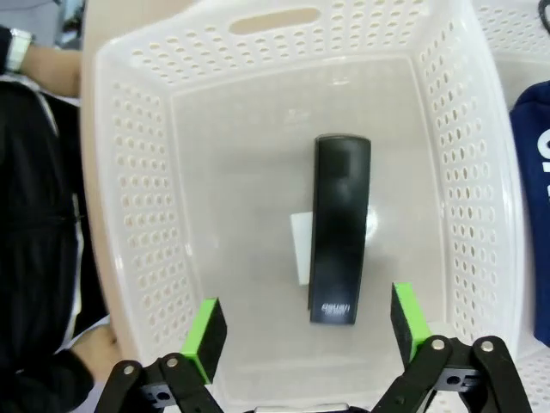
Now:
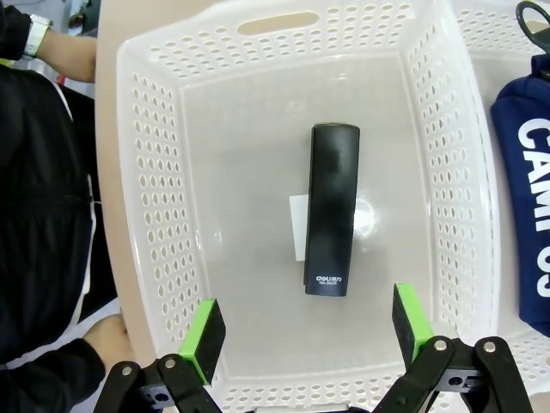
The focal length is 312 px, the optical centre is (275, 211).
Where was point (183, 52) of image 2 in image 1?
[169, 56]
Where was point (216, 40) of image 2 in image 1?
[206, 41]
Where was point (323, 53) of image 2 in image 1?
[326, 55]
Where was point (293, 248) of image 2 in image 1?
[295, 270]
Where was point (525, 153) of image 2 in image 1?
[544, 164]
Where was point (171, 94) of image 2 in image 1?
[158, 102]
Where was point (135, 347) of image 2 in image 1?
hidden
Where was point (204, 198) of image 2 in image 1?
[196, 217]
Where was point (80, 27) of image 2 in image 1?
[74, 32]
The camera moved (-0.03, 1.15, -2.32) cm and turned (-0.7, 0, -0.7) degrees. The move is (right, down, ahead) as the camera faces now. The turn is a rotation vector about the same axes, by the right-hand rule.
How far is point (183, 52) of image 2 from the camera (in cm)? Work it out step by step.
Match in image 1: (169, 56)
Lens distortion: too large to triangulate
Depth by eye ≈ 19.2 cm
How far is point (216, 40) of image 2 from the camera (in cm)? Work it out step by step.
Match in image 1: (206, 41)
Lens distortion: too large to triangulate
Depth by eye ≈ 18.6 cm
